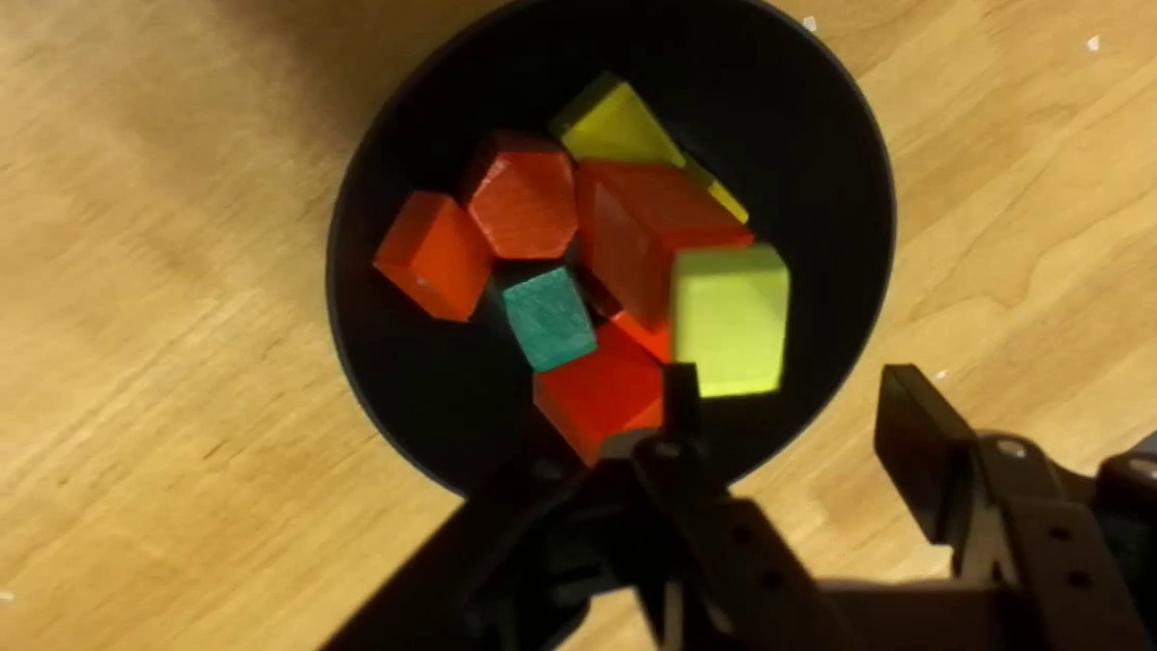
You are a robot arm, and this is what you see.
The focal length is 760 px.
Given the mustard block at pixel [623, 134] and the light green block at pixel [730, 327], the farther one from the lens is the mustard block.
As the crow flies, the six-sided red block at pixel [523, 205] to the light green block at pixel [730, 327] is 0.085 m.
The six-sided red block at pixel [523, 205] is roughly 0.033 m across.
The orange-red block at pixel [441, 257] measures 0.034 m across.
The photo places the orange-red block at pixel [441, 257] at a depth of 0.228 m.
